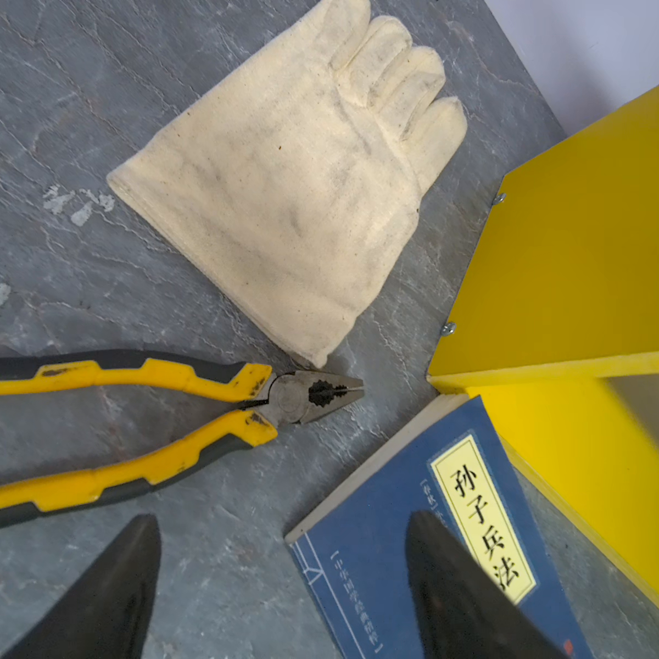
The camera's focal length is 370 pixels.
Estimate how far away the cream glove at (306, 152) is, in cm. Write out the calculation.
Real span ≈ 13.5 cm
Edge pixels: (226, 77), (405, 244)
Apparent span = √((405 − 226)² + (244 − 77)²) = 245 px
Distance = focal length × real span / apparent span = 370 × 13.5 / 245 = 20.4 cm
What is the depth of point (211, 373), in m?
0.16
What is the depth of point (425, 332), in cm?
24.0
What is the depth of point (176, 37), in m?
0.20
